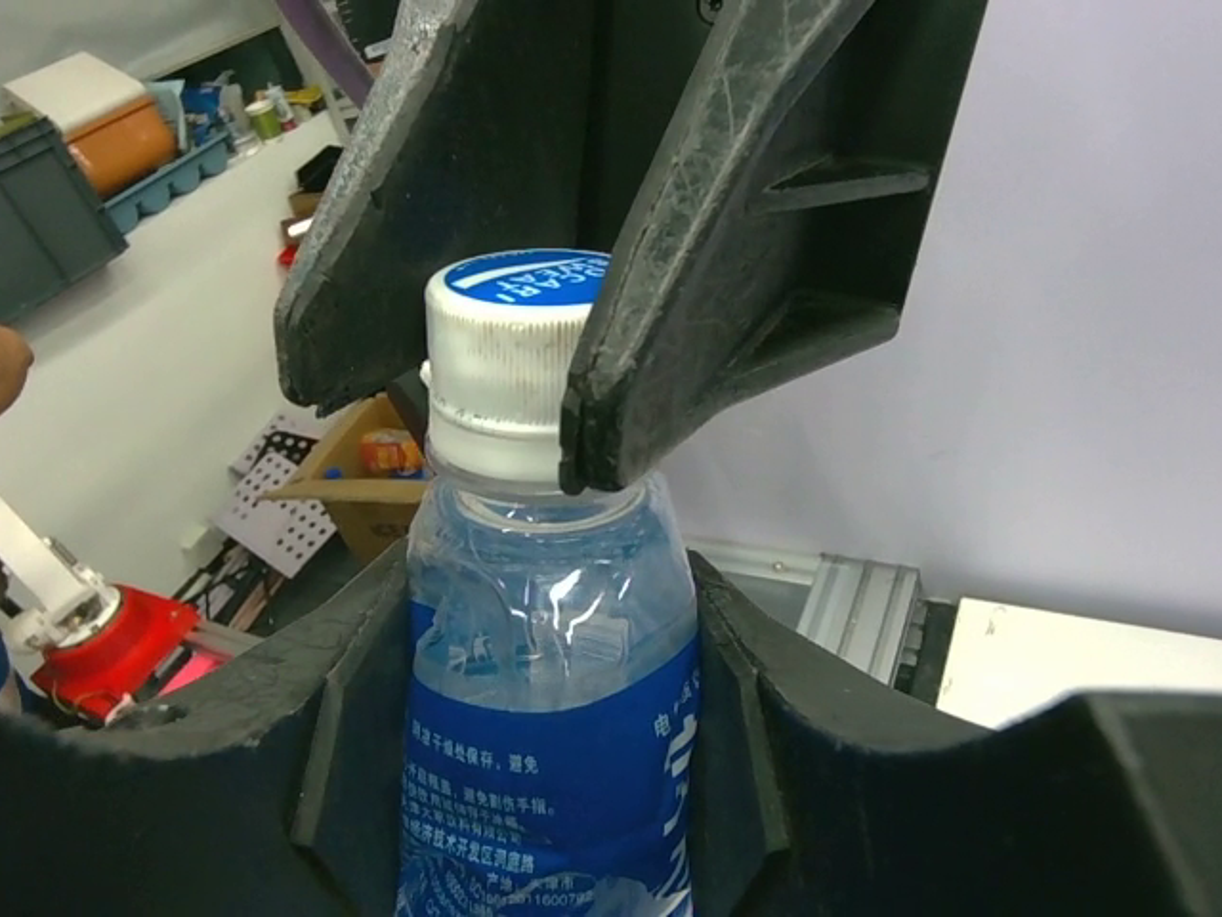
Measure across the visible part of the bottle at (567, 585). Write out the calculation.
Real size ≈ 3.7 cm
Edges: (410, 581), (692, 589)
Size in pixels = √((692 - 410)² + (589 - 581)²) = 282 px
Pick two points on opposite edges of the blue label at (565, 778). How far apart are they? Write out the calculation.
Real size ≈ 3.6 cm
Edges: (403, 778), (686, 778)
Size in pixels = 686 - 403 = 283 px
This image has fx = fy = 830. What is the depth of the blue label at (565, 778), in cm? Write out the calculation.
Depth = focal length · real size / size in pixels = 830 · 3.6 / 283 = 10.6 cm
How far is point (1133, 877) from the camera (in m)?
0.03
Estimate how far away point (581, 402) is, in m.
0.08
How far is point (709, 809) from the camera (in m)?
0.10
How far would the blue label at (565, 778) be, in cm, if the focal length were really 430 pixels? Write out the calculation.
Depth = focal length · real size / size in pixels = 430 · 3.6 / 283 = 5.5 cm
